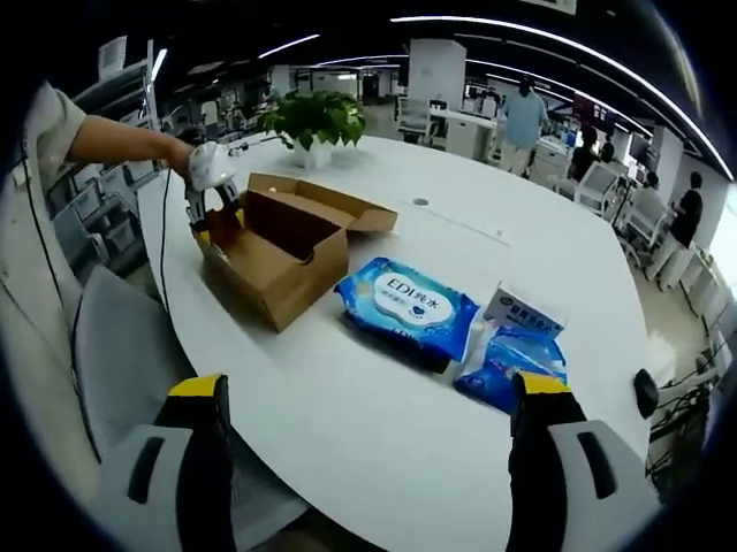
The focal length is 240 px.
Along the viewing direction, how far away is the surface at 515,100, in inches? Roughly 66.6 in.
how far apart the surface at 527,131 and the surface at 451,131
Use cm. Just about 108.8 cm.
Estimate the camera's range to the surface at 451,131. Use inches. Looks like 104.8 in.
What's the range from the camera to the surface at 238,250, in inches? Roughly 17.6 in from the viewpoint.
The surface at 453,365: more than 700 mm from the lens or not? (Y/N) N
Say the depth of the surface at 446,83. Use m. Somewhere near 4.024 m.
